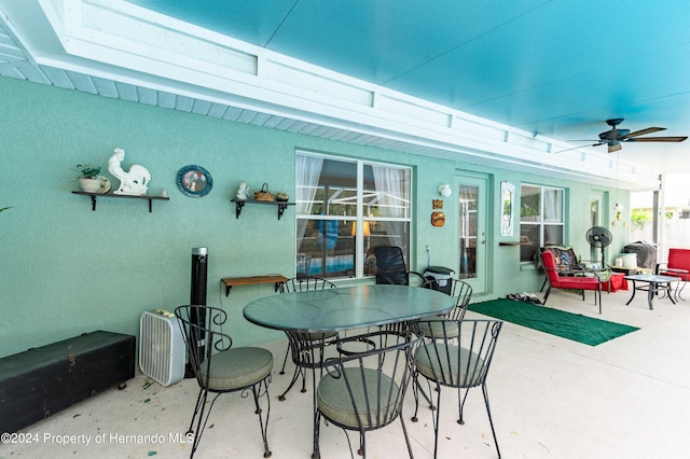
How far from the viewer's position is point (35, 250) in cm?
238

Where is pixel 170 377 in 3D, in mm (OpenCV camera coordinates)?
(-1415, 1205, 2459)

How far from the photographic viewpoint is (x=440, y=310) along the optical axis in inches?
81.0

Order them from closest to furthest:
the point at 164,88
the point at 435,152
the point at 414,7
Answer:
the point at 414,7 → the point at 164,88 → the point at 435,152

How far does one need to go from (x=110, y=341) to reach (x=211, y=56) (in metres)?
2.42

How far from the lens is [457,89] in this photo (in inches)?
131

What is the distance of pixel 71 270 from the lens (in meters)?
2.51

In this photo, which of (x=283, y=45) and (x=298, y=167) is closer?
(x=283, y=45)

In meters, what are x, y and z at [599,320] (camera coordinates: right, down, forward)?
(3.62, 1.29, 4.30)

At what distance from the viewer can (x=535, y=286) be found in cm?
615

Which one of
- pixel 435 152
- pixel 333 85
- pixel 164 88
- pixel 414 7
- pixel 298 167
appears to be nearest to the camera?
pixel 414 7

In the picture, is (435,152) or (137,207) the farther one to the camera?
(435,152)

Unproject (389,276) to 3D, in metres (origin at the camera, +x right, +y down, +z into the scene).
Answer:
(0.60, 0.62, 4.03)

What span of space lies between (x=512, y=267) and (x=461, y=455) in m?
4.71

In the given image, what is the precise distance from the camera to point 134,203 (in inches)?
108

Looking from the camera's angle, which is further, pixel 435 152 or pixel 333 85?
pixel 435 152

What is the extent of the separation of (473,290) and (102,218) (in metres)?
5.34

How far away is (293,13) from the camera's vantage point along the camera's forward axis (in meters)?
2.15

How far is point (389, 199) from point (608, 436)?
3.26 metres

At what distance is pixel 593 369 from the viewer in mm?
2848

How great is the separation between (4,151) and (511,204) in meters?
6.60

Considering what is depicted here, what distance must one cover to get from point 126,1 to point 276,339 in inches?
129

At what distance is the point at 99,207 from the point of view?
261cm
